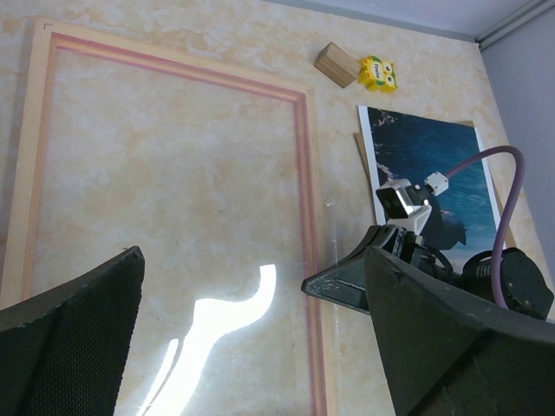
distance from camera to pixel (12, 243)? Give it in centimeters. Return JSON.
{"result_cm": 31.8}
Checking: how far is pixel (135, 297) from my camera right now? Give it in centimeters. Return JSON.
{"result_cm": 13.5}
Please determine how far apart pixel (330, 339) and pixel (313, 243) are. Give it in centimeters. Return JSON.
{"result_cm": 11.9}
As seen in the photo, which lies farther from the camera: pixel (430, 341) or pixel (267, 51)? Return JSON.
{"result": "pixel (267, 51)"}
From where this photo was taken, how far away is pixel (359, 360)? Give it in centimeters. Return JSON.
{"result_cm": 47.9}
How much distance separates the camera from pixel (330, 339)? Give it in centimeters. Return JSON.
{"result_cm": 46.5}
